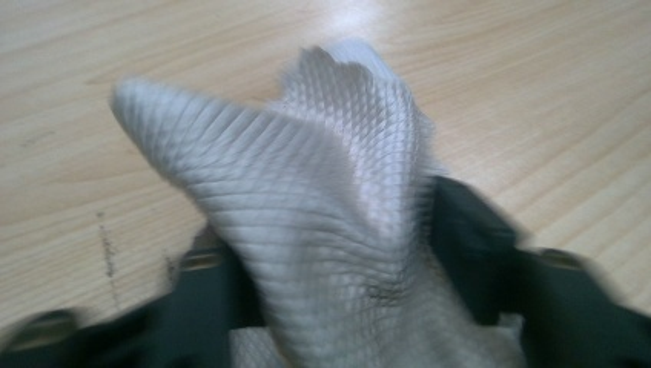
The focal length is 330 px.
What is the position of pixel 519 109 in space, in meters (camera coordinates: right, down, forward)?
(0.097, -0.037, 0.163)

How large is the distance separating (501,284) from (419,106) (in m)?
0.112

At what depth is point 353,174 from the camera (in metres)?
0.102

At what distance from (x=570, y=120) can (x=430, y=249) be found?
0.120 m

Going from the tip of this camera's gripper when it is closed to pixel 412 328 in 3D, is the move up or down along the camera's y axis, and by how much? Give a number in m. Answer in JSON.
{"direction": "down", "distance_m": 0.034}

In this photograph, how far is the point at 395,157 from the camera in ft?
0.332

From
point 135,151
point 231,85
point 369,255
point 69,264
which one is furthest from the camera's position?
point 231,85

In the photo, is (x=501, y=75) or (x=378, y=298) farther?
(x=501, y=75)

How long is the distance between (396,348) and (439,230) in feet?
0.113

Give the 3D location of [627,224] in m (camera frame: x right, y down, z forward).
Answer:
(0.123, 0.017, 0.134)

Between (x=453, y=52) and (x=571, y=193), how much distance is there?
0.094 m

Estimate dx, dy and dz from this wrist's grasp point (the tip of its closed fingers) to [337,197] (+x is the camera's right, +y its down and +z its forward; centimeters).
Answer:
(-0.7, -0.3, -2.0)

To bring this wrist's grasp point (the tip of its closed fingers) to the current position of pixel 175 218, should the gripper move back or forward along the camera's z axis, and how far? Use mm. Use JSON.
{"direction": "forward", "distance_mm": 22}

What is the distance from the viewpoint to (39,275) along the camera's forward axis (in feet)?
0.402

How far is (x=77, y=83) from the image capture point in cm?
17.1

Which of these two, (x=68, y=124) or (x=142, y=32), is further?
(x=142, y=32)

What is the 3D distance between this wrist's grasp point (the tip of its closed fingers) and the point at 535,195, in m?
0.084

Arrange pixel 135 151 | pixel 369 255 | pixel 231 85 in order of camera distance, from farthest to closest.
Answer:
pixel 231 85 > pixel 135 151 > pixel 369 255

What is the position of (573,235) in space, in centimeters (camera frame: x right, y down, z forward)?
(10.0, 2.1, 13.2)

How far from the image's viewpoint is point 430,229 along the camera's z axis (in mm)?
95

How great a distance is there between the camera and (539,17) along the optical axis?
0.198 metres

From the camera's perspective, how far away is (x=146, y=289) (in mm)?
121

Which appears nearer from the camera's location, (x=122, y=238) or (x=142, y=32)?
(x=122, y=238)

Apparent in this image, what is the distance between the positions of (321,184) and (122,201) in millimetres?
96

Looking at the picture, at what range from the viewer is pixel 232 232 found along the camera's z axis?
0.078 m

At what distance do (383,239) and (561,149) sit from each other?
114mm

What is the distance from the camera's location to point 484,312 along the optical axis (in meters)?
0.072
